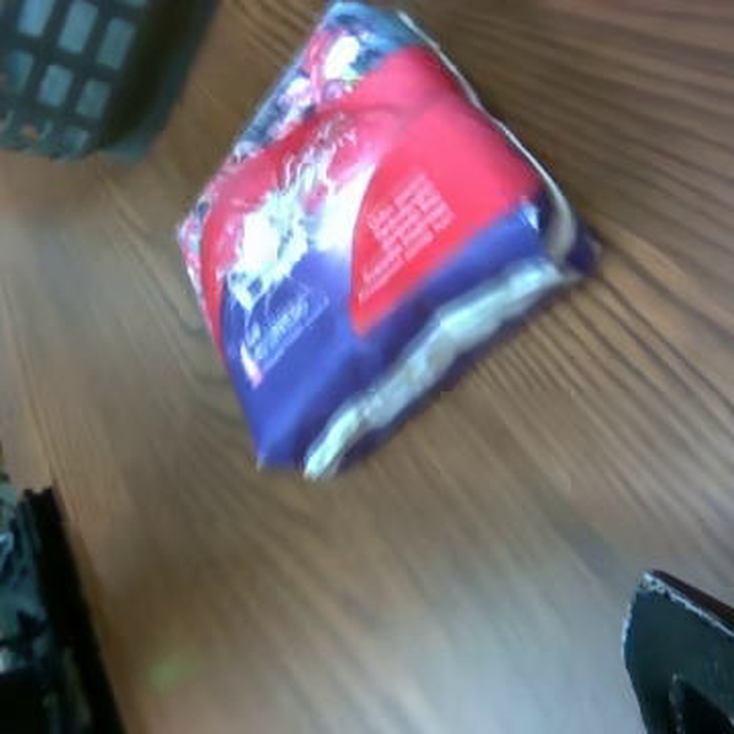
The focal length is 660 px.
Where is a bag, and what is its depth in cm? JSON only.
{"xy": [380, 231], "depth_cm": 19.4}
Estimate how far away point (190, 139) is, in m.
0.395
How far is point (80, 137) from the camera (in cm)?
39.6
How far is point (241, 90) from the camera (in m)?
0.364
